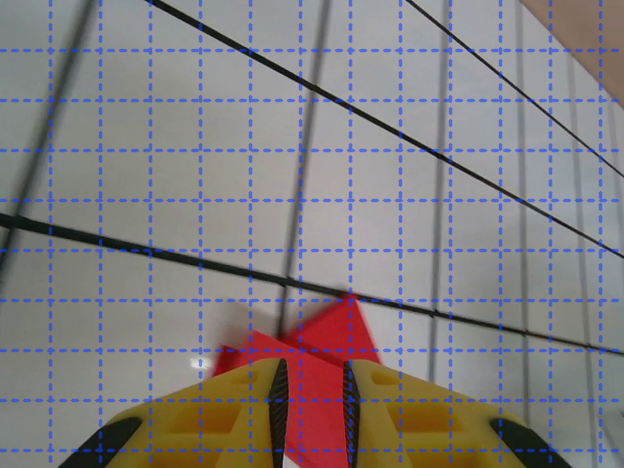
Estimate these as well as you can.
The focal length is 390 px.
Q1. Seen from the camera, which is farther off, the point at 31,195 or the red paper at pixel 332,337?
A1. The red paper at pixel 332,337.

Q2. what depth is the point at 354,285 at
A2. 192 mm.

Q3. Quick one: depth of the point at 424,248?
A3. 225 mm.

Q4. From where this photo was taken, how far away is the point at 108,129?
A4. 139 mm.

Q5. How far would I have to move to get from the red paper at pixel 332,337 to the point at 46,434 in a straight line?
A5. 108 mm.

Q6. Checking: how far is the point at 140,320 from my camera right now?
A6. 135 mm.

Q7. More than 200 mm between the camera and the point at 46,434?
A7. No.

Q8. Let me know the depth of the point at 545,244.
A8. 309 mm.

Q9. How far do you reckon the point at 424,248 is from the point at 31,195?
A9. 188 mm.

